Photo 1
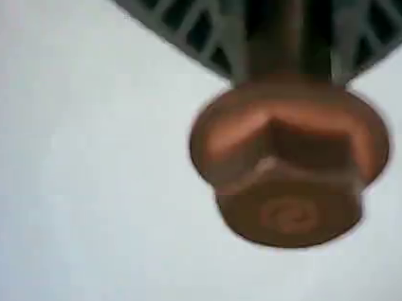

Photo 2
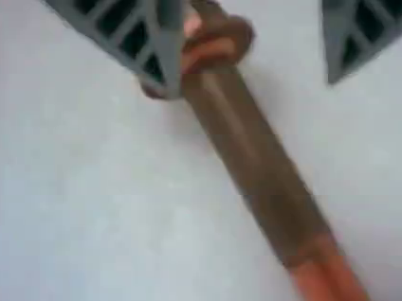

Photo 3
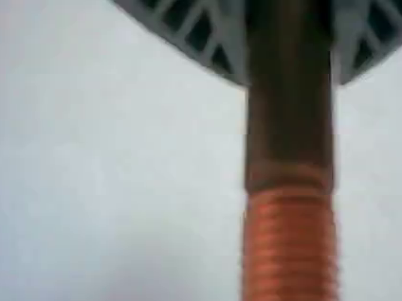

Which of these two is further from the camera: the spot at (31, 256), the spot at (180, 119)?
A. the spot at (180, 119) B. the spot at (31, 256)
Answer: B. the spot at (31, 256)
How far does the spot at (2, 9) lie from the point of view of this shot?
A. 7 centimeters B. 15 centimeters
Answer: B. 15 centimeters
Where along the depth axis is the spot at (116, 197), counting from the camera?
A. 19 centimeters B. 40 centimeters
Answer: A. 19 centimeters
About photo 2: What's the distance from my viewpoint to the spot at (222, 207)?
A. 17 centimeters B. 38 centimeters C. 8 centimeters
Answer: A. 17 centimeters
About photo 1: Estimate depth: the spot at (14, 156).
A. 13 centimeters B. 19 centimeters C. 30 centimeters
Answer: B. 19 centimeters
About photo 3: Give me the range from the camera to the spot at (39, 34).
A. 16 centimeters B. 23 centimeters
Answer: A. 16 centimeters
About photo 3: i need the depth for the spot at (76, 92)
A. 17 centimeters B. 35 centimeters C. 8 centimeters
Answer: A. 17 centimeters
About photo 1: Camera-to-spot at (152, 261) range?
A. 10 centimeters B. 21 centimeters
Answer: B. 21 centimeters
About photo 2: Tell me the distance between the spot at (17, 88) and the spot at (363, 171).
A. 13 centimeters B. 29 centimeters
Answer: A. 13 centimeters
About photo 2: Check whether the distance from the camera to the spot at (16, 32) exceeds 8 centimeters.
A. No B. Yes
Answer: B. Yes
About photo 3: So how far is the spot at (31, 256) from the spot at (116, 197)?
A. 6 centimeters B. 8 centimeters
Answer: A. 6 centimeters
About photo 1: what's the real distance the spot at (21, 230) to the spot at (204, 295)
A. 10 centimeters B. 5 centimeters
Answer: A. 10 centimeters
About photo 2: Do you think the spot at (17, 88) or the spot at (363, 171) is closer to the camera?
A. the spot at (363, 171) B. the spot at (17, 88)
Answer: B. the spot at (17, 88)
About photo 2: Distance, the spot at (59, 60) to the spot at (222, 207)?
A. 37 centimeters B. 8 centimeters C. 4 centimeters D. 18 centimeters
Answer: B. 8 centimeters
